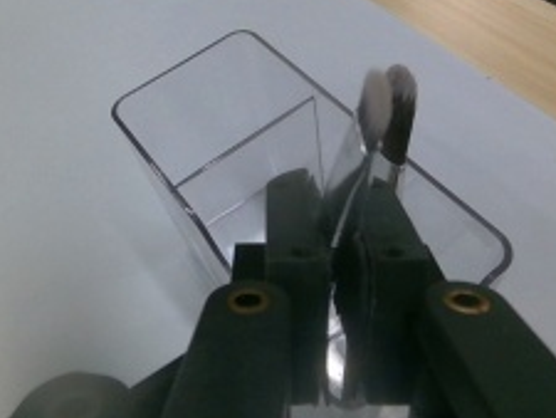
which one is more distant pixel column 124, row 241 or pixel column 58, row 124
pixel column 58, row 124
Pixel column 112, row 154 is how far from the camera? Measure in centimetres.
30.9 cm
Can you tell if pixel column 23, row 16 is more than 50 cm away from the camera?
no
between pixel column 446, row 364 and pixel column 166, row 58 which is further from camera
pixel column 166, row 58
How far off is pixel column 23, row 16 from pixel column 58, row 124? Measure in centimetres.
12.7 cm
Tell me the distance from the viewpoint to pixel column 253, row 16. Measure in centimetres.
35.7 cm
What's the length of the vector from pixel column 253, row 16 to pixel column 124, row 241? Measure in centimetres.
17.9 cm
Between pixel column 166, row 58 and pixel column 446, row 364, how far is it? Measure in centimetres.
32.1 cm
